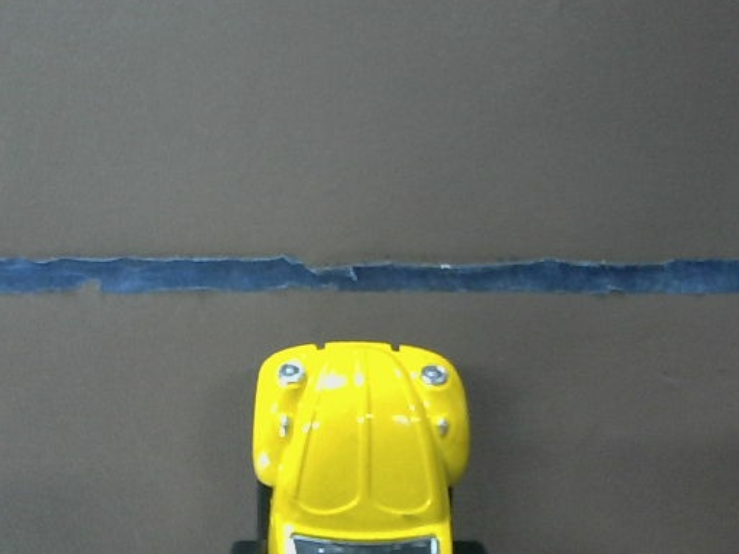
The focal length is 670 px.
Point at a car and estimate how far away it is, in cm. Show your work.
Location: (360, 421)
Endpoints: (253, 452), (467, 452)
Apparent size = 467 - 253 = 214 px
Physical size ≈ 5.0 cm
Depth = focal length × physical size / apparent size = 670 × 5.0 / 214 = 15.7 cm
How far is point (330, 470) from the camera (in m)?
0.147
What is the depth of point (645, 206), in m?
0.191
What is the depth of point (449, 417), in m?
0.155
